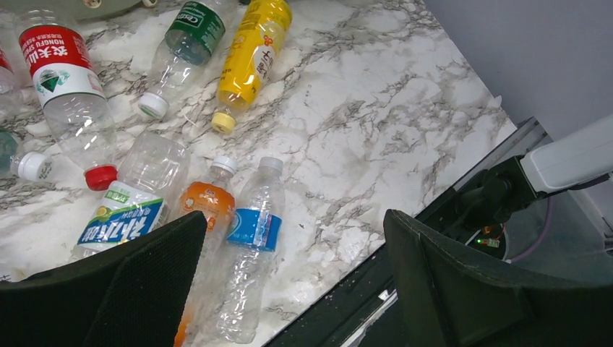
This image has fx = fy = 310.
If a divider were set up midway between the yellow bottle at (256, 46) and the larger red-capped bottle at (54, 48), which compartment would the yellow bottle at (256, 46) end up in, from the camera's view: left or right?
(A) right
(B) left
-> A
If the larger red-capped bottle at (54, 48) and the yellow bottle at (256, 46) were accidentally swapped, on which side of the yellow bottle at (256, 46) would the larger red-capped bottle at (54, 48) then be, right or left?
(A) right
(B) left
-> A
